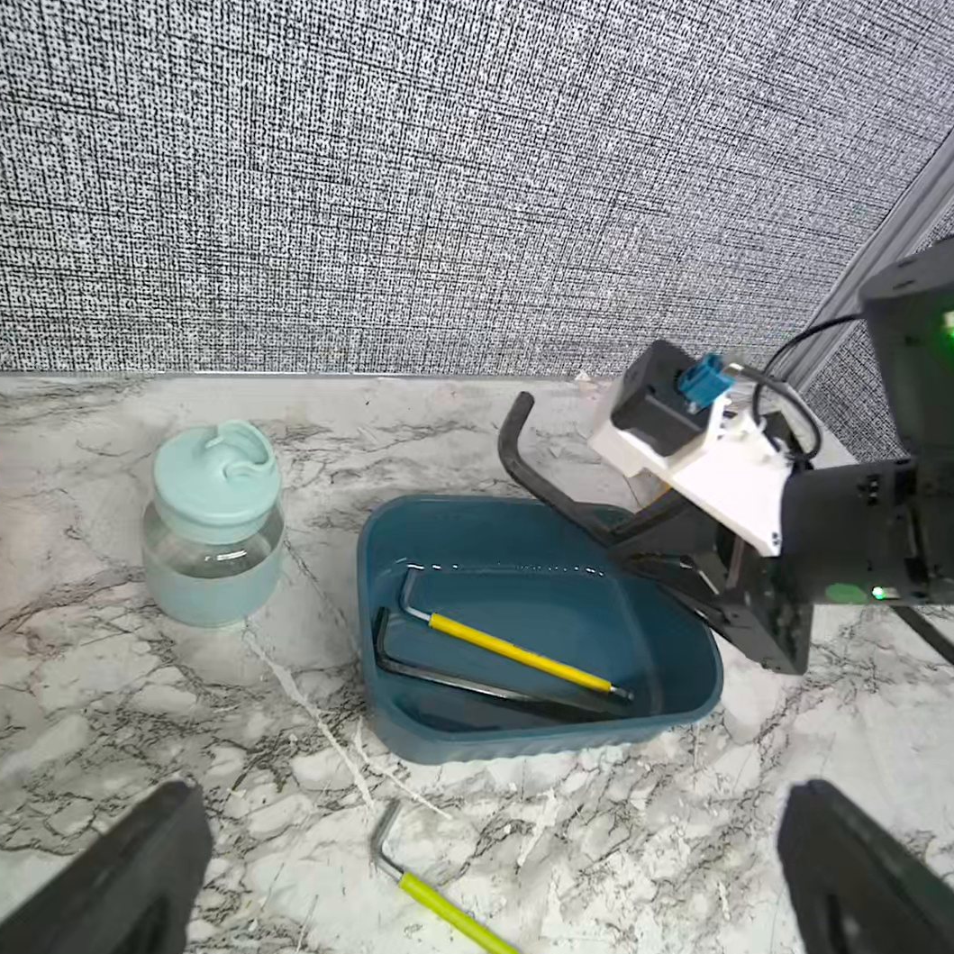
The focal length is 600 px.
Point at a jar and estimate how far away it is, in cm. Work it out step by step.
Location: (214, 521)
Endpoints: (207, 426), (217, 625)
Size in the image = sqrt((217 - 207)^2 + (625 - 426)^2) = 199 px
Real size: about 11.5 cm
Depth = focal length * real size / size in the image = 600 * 11.5 / 199 = 34.7 cm
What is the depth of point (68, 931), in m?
0.069
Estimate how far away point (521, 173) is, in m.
0.541
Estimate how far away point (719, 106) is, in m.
0.567
